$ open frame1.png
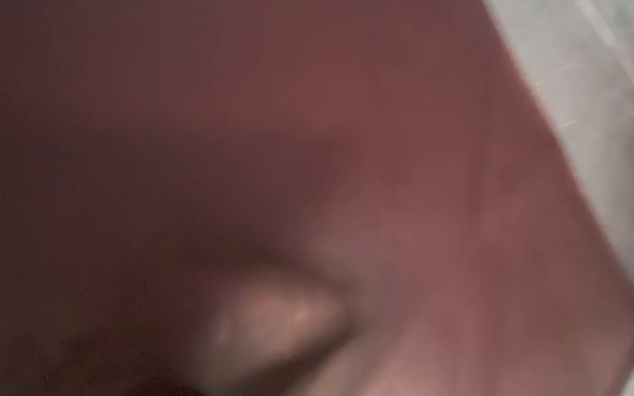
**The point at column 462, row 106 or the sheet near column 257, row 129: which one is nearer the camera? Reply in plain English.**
Between the sheet near column 257, row 129 and the point at column 462, row 106, the nearer to the camera turns out to be the sheet near column 257, row 129.

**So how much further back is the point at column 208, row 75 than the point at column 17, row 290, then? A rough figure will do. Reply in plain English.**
Along the optical axis, the point at column 208, row 75 lies beyond the point at column 17, row 290 by 2 centimetres.

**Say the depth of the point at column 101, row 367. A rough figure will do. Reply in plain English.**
The distance between the lens and the point at column 101, row 367 is 10 centimetres.

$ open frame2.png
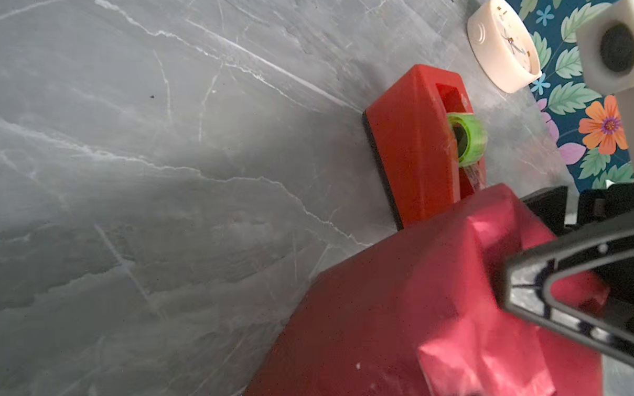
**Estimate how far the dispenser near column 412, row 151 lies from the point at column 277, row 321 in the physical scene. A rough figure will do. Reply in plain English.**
The Euclidean distance from the point at column 277, row 321 to the dispenser near column 412, row 151 measures 15 centimetres.

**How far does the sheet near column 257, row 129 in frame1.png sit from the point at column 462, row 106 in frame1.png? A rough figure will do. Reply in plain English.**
The Euclidean distance from the point at column 462, row 106 in frame1.png to the sheet near column 257, row 129 in frame1.png measures 9 centimetres.

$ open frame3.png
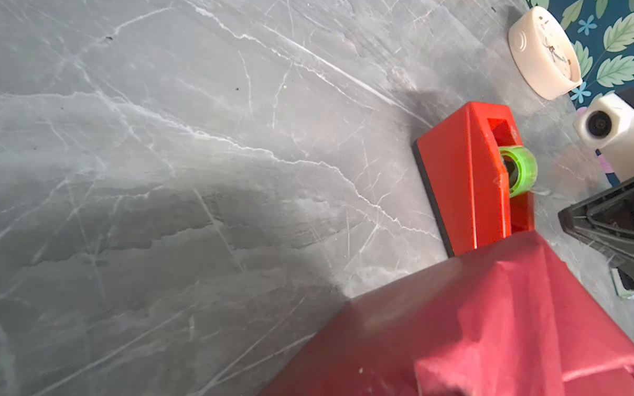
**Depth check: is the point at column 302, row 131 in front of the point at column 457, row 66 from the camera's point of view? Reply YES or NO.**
YES

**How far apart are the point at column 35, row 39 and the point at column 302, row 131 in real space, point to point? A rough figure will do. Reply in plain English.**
In the real scene, the point at column 35, row 39 and the point at column 302, row 131 are separated by 15 centimetres, point to point.

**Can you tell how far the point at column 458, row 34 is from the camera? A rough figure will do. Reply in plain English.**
The camera's distance to the point at column 458, row 34 comes out to 44 centimetres.

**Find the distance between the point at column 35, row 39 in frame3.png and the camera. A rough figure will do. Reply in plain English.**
Judging by eye, the point at column 35, row 39 in frame3.png is 20 centimetres from the camera.

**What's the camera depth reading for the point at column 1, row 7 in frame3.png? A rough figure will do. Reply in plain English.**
The camera sees the point at column 1, row 7 in frame3.png at a depth of 20 centimetres.

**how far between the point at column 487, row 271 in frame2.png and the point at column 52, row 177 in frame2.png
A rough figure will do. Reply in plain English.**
A string stretched from the point at column 487, row 271 in frame2.png to the point at column 52, row 177 in frame2.png would measure 19 centimetres.

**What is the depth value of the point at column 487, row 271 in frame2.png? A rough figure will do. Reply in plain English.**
In camera coordinates, the point at column 487, row 271 in frame2.png has a depth of 11 centimetres.

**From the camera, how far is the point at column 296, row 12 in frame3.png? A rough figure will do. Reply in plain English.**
The point at column 296, row 12 in frame3.png has a depth from the camera of 30 centimetres.

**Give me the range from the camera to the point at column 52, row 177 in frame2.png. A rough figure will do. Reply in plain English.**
The point at column 52, row 177 in frame2.png lies at roughly 18 centimetres from the camera.

